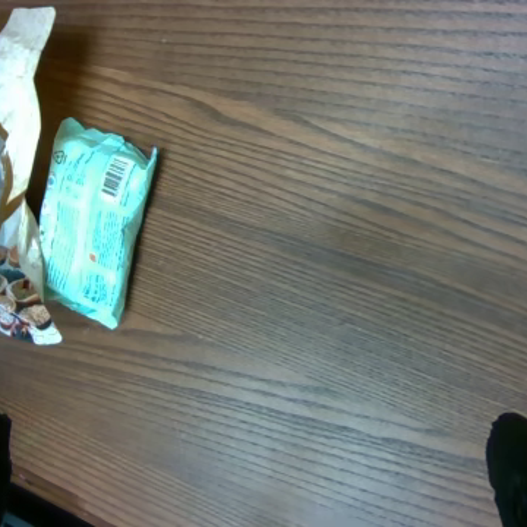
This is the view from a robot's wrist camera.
<question>How wide is the teal packet at 100,169 where the fingers would close on it?
1: 3.0 cm
2: 7.0 cm
3: 4.6 cm</question>
<answer>2</answer>
<question>How long is the teal packet at 100,169 from one end to the other?
1: 12.4 cm
2: 6.1 cm
3: 25.2 cm</question>
<answer>1</answer>
<question>Depth reading at the teal packet at 100,169?
1: 30.8 cm
2: 18.8 cm
3: 11.5 cm
4: 7.0 cm</question>
<answer>1</answer>
